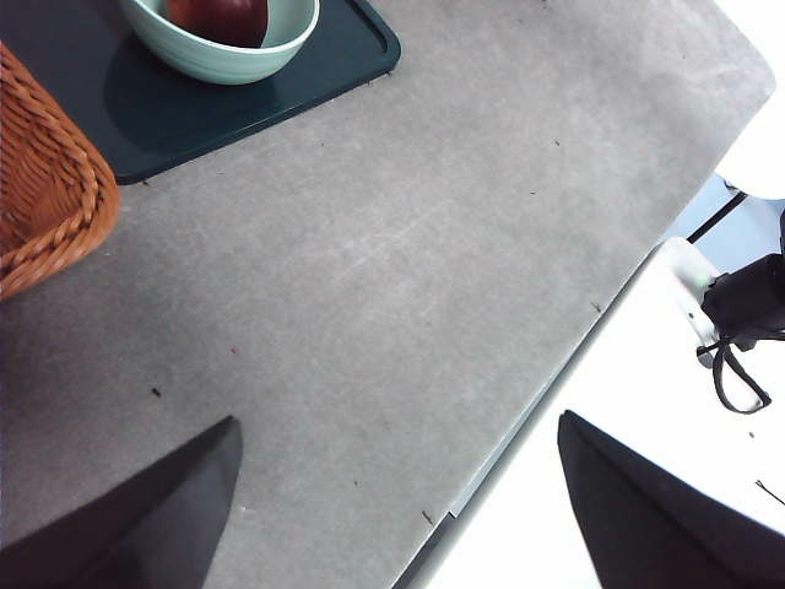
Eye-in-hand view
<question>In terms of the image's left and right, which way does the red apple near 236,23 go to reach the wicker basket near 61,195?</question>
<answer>left</answer>
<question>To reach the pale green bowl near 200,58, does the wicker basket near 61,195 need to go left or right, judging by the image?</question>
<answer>right</answer>
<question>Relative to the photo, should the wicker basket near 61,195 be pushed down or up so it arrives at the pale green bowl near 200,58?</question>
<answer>up</answer>
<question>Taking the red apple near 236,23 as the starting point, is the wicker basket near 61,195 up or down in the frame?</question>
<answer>down</answer>
